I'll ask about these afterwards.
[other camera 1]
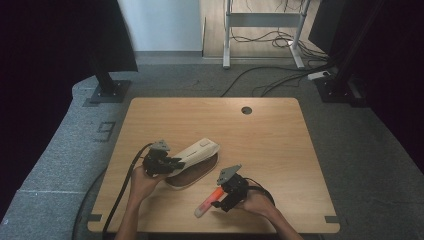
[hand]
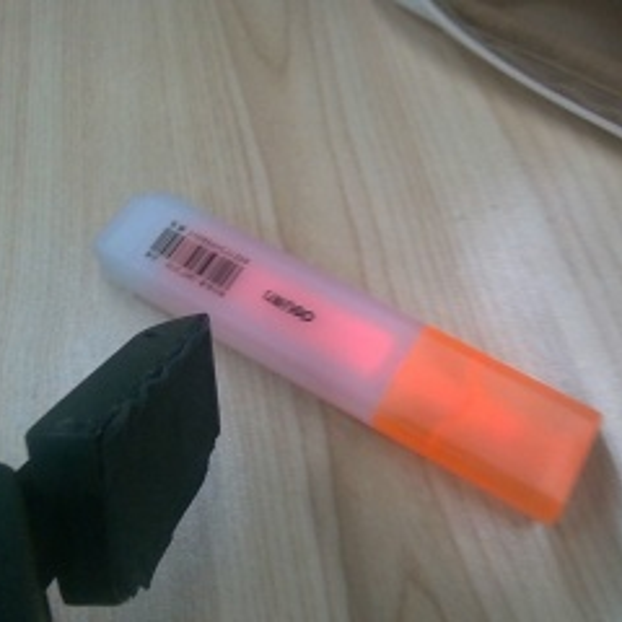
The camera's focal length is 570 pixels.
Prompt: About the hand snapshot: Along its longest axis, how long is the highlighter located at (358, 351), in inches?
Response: about 4.8 in

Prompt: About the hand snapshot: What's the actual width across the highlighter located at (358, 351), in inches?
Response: about 0.9 in

